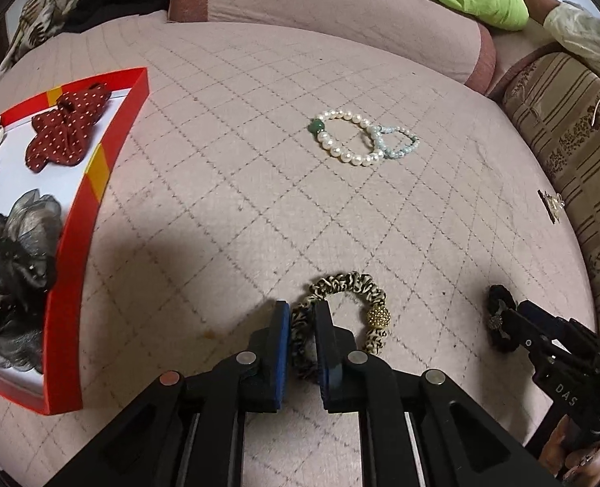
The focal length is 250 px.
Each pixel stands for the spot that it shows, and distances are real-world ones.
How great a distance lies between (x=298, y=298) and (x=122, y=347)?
0.098m

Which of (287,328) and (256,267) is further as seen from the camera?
(256,267)

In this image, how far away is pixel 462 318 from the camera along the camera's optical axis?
148 mm

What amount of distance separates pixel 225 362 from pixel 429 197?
0.197 m

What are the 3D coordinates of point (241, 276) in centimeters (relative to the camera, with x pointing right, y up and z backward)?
(-3.0, -1.7, -12.8)

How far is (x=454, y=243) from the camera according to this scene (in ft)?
0.582

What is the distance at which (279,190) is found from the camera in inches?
6.28

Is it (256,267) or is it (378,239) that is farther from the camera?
(378,239)

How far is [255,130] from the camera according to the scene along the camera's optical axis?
18.0 cm

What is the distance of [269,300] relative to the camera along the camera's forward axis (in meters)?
0.126

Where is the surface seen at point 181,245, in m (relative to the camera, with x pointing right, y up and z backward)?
(-0.065, -0.001, -0.128)

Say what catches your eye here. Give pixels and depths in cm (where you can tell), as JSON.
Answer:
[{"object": "leopard-print bracelet", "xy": [342, 322]}, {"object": "pink quilted cushion", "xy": [231, 167], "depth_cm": 15.9}]

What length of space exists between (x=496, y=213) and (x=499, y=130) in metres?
0.284

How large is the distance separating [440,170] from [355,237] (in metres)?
0.141

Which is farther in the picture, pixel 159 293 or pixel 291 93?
pixel 291 93

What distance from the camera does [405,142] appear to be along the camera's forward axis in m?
0.223

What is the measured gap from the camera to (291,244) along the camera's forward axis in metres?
0.144

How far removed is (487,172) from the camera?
24.6 centimetres
